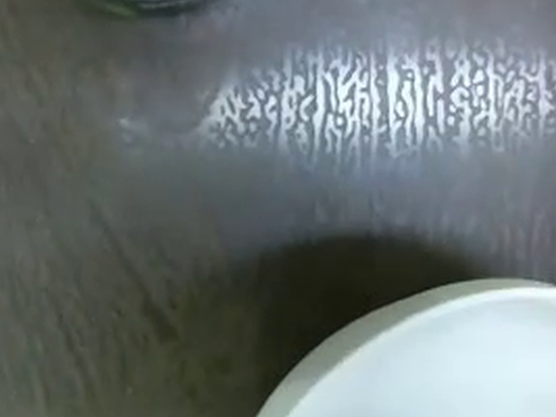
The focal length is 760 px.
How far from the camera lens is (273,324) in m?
0.195

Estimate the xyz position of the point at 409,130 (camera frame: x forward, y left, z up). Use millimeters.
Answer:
(191, -34, 20)

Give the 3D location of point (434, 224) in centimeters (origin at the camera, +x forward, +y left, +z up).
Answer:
(19.7, -4.1, -0.4)

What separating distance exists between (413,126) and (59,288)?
97mm

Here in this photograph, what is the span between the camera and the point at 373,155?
0.623 feet

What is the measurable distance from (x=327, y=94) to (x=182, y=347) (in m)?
0.073

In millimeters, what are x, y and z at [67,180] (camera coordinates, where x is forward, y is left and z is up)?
(174, 49, 7)

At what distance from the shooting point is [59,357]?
0.596ft

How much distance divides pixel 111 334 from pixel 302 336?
0.165 feet

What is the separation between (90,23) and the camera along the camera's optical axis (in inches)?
6.65

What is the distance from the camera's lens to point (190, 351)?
7.51 inches

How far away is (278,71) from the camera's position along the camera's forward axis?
7.14 inches

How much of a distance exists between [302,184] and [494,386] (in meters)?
0.067

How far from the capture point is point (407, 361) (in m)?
0.153

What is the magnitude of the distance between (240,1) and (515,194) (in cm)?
8.8

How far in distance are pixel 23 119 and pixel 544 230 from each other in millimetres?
139

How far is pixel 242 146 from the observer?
0.599 ft

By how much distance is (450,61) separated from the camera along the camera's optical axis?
0.617ft
